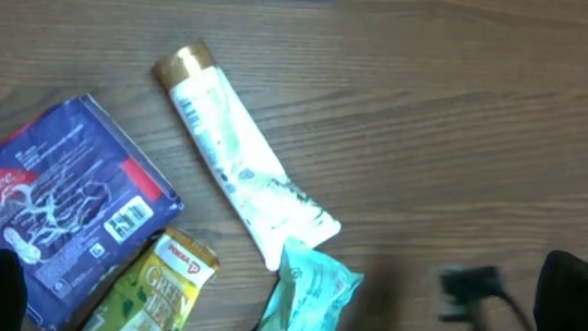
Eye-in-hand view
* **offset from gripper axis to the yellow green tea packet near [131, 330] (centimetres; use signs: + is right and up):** (-10.5, -23.8)
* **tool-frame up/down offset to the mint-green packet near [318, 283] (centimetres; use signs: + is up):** -25.0
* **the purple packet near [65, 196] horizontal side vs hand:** left
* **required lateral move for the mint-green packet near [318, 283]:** right
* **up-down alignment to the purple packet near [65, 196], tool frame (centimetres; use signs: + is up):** -14.0
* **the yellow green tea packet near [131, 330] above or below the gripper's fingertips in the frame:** below
